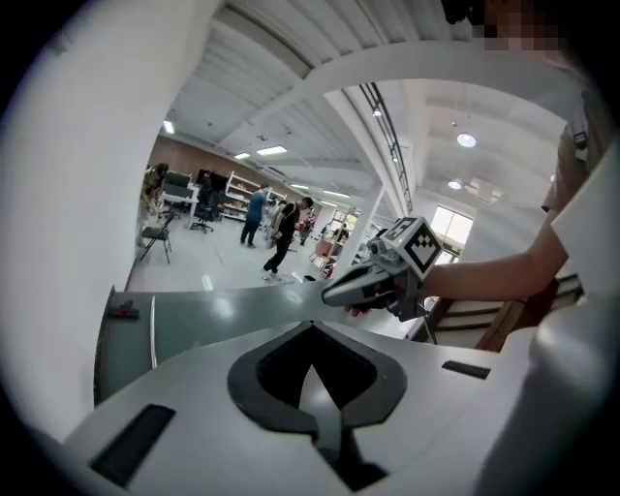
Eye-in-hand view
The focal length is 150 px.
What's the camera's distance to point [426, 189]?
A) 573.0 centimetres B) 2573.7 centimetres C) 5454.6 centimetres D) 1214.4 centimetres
A
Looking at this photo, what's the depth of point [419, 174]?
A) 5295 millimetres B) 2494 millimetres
A
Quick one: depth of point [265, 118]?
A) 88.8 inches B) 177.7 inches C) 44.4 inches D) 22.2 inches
A
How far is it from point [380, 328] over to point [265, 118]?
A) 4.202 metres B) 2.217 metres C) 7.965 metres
A
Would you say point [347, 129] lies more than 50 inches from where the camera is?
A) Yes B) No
A
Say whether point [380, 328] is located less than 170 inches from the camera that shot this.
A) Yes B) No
A
